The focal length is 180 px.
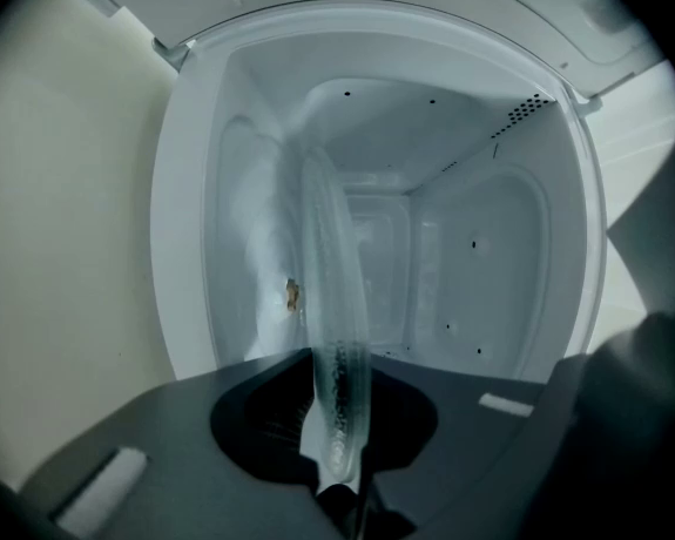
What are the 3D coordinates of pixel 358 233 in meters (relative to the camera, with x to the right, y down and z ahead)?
(0.036, -0.062, 0.295)

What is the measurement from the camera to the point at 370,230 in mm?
293

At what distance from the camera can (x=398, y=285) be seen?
0.998 feet

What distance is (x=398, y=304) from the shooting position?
30.8 cm

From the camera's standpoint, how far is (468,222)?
165 mm

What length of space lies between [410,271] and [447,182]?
15.6 centimetres

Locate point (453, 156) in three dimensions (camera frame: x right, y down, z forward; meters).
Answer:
(0.114, -0.107, 0.139)

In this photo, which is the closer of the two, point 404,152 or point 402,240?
point 404,152

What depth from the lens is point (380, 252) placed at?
29.8cm

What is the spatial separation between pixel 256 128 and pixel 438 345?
0.303m

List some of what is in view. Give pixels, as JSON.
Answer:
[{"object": "glass turntable plate", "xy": [332, 274]}, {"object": "white microwave", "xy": [500, 261]}]

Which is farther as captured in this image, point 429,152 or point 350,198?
point 350,198

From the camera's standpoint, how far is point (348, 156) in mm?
182

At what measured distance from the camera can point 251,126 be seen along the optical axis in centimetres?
7.0

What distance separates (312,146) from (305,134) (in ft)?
0.088

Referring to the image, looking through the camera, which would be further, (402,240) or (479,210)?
(402,240)

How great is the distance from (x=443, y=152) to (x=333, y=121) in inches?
4.25

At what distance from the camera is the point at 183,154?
0.044 metres
